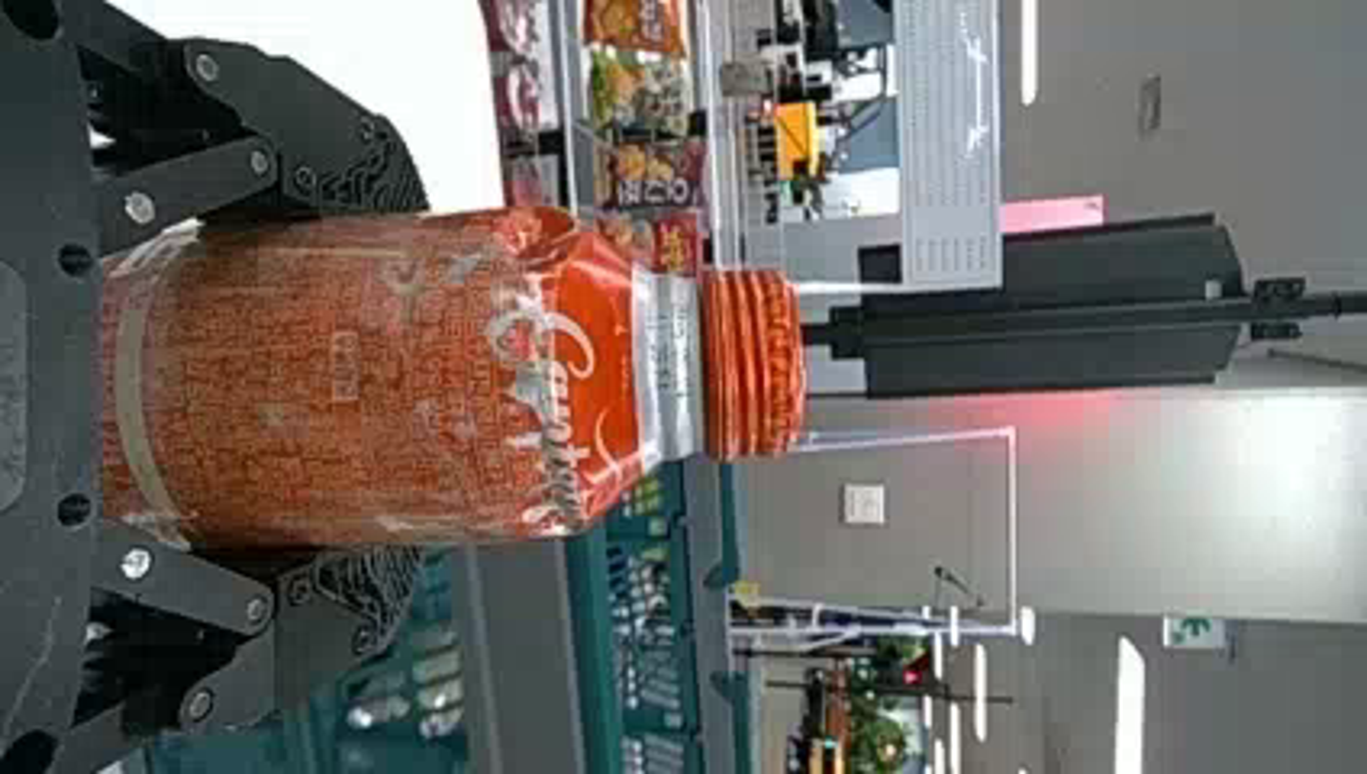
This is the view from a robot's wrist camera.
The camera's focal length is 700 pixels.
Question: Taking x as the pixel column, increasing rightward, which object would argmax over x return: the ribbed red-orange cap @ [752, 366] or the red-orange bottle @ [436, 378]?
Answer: The ribbed red-orange cap

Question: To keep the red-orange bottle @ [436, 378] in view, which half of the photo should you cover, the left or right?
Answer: Right

